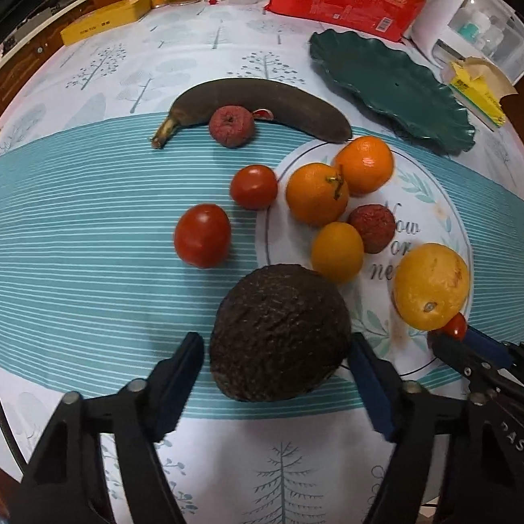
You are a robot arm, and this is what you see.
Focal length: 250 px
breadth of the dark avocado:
59 millimetres
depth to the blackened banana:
150 millimetres
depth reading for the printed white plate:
185 millimetres
